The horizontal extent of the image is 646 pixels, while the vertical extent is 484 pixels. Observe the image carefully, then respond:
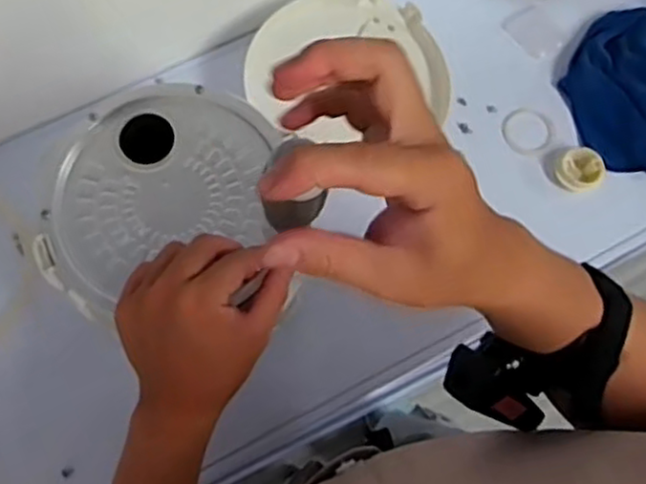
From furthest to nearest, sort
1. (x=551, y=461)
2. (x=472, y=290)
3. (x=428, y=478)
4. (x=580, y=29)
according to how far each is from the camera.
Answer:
(x=580, y=29)
(x=428, y=478)
(x=551, y=461)
(x=472, y=290)

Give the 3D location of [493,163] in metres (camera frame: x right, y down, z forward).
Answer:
(0.183, -0.085, 0.766)

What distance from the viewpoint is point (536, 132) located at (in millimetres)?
770

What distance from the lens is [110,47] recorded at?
76.4 cm

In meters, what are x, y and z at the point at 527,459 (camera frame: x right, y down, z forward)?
(0.111, 0.119, 0.393)

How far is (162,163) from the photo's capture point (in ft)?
1.741

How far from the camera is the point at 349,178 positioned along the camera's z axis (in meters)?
0.281

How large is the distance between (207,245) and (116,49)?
396mm

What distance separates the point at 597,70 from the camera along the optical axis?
2.498 ft

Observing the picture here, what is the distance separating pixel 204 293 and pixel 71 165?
16.7cm

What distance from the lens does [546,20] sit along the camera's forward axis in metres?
0.815

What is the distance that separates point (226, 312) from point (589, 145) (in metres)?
0.494

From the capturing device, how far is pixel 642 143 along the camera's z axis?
0.745 m

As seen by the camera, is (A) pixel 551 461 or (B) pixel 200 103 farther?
(B) pixel 200 103

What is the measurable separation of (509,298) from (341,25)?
0.474 meters

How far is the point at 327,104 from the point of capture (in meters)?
0.352

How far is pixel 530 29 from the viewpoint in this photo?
0.813m

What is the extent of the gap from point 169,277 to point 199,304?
0.097 feet

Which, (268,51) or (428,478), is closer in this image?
(428,478)

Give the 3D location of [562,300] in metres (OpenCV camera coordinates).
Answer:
(0.125, 0.030, 0.375)

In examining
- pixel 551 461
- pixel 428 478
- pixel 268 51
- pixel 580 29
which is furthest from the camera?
pixel 580 29

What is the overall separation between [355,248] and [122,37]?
56.3 cm

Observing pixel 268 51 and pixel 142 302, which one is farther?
pixel 268 51
